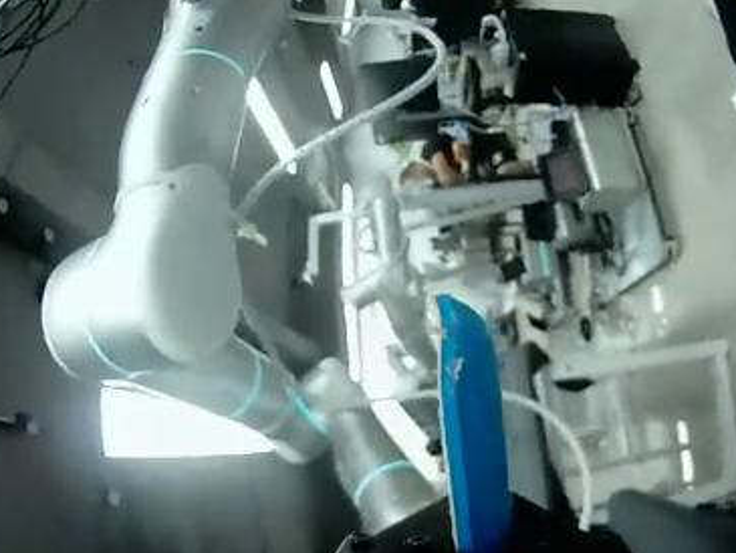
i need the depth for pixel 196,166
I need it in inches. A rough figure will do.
Around 12 in

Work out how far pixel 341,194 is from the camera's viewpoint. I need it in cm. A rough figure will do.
Around 586 cm

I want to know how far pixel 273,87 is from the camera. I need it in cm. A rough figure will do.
Around 465 cm

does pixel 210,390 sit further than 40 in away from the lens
Nope

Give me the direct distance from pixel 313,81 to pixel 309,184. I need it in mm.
Around 1597 mm

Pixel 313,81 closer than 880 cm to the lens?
Yep

